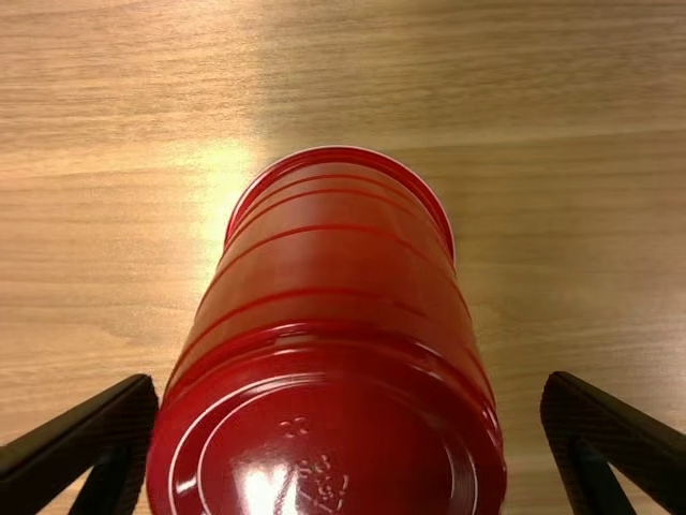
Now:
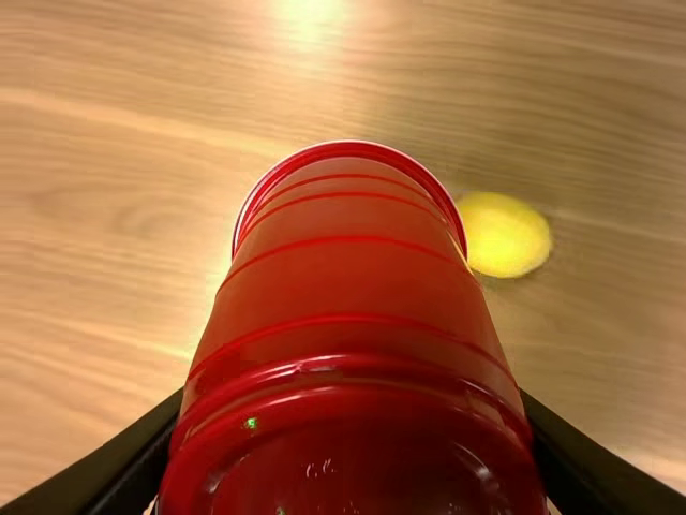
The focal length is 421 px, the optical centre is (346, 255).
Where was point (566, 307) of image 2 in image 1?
[511, 283]
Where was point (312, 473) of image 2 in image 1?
moved
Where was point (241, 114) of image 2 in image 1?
out of view
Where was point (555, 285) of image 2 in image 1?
[485, 256]
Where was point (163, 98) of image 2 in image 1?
out of view
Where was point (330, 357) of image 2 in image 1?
moved
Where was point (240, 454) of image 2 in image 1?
on the gripper
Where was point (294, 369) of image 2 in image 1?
moved
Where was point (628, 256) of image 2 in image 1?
[594, 177]
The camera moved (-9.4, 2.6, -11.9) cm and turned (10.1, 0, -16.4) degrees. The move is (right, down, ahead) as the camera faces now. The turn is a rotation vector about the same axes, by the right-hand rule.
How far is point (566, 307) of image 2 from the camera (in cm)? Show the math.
Same point in image 1: (511, 283)
Lens distortion: small
Corrected for the turn = (511, 283) rotated by (-10.1, 0, 16.4) degrees = (491, 406)
Shift in y = 406 - 307 = 99 px
Pixels from centre = 406 - 255 = 151 px
Depth = (focal length * move down - pixels from centre * move ahead) / shift = (421 * 2.6 - 151 * (-11.9)) / 99 = (1094.6 - (-1796.9)) / 99 = 2891.5 / 99 = 29.2 cm
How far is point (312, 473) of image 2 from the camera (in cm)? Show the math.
Same point in image 1: it moved, so can't triangulate
Depth by eye ≈ 6.7 cm
